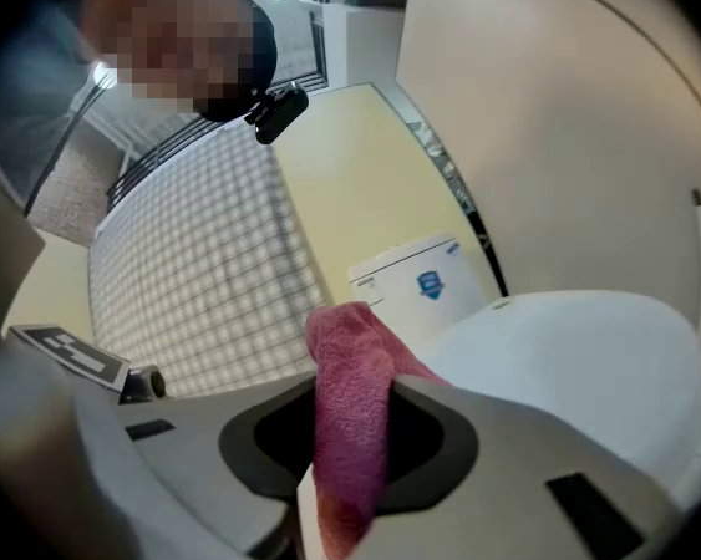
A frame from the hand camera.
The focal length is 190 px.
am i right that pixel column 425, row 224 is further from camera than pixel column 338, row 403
yes
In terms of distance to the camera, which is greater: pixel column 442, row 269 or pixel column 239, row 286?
pixel column 239, row 286
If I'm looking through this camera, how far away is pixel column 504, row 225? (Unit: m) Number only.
0.564
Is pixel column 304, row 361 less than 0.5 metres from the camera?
no
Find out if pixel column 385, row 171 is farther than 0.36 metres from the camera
yes
